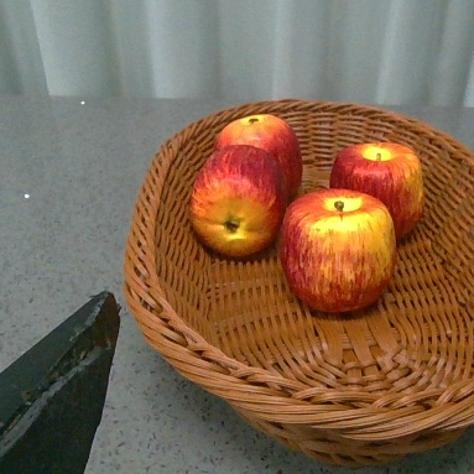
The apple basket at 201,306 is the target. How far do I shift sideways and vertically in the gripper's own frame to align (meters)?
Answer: 0.051 m to the left, 0.130 m down.
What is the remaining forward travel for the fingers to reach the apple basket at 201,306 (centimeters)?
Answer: Roughly 14.0 cm.
